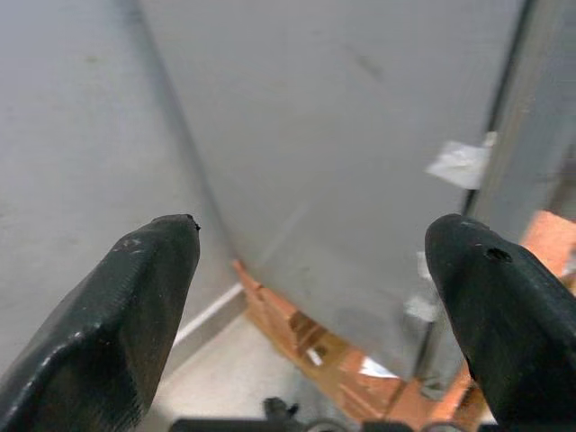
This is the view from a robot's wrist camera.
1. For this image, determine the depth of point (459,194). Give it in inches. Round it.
11 inches
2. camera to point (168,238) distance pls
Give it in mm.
81 millimeters
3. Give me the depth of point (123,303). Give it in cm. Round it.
6 centimeters
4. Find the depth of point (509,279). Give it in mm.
68 millimeters
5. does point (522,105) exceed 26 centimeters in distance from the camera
no
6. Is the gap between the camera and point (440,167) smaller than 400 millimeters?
yes
